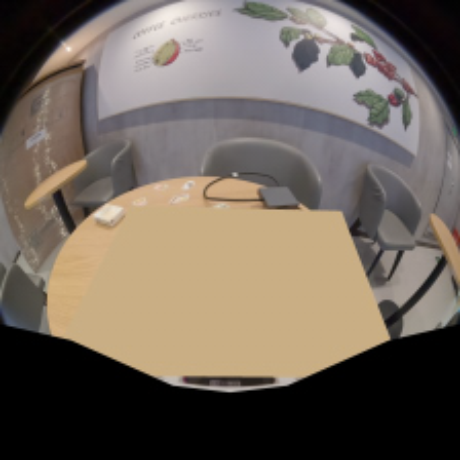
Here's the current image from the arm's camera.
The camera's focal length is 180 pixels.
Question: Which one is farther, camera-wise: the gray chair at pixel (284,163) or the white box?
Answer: The gray chair.

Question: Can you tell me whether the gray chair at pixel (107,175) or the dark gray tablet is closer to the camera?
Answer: The dark gray tablet.

